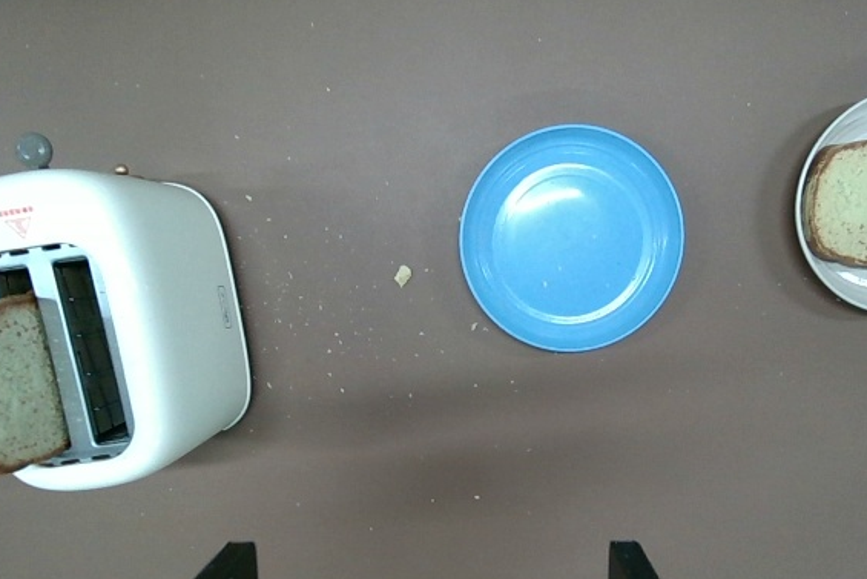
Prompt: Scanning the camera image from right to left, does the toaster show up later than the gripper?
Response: yes

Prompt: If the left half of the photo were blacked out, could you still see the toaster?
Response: no

